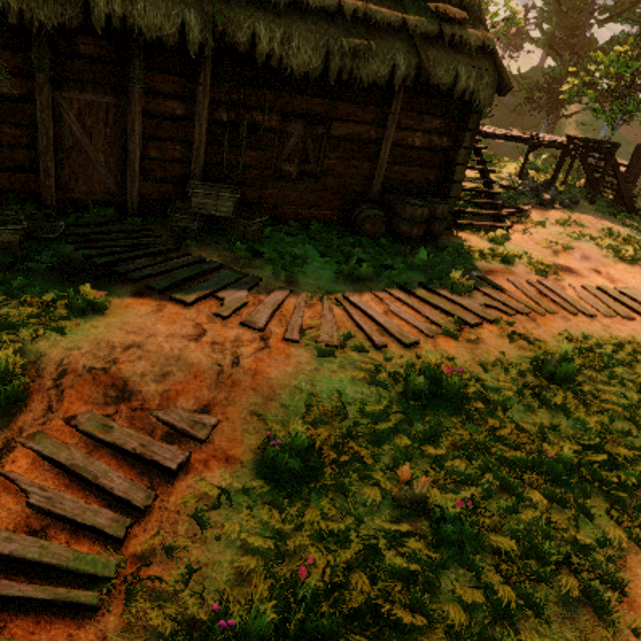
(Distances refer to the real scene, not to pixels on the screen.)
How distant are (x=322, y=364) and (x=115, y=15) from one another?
20.6ft

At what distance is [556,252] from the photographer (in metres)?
12.7

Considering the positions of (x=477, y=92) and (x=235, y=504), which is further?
(x=477, y=92)

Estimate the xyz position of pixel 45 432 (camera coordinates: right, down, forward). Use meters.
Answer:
(-2.63, 1.07, 4.80)

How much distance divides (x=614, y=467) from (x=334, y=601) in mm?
3564

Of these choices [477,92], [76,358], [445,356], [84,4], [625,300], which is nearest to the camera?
[76,358]

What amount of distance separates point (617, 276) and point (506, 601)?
9.78 metres

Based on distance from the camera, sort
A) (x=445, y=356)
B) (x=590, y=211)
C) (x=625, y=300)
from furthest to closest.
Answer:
(x=590, y=211), (x=625, y=300), (x=445, y=356)

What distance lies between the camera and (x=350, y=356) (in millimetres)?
6369

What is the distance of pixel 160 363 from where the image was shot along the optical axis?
5676 mm

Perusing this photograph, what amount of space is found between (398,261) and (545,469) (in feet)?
17.9

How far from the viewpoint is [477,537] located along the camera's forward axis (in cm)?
458

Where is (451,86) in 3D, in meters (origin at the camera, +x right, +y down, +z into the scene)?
(2.77, -4.98, 11.12)

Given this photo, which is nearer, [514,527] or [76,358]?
[514,527]

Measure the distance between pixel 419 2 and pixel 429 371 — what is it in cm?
851

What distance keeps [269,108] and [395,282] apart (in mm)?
4127

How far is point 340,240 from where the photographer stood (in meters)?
9.88

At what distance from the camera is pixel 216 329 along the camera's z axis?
6380 mm

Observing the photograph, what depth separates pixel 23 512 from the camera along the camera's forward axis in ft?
13.5

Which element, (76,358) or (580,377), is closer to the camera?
(76,358)

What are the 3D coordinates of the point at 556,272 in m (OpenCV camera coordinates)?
(4.98, -1.00, 11.19)

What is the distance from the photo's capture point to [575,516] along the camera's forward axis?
16.4ft

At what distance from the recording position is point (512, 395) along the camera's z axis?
21.0 ft
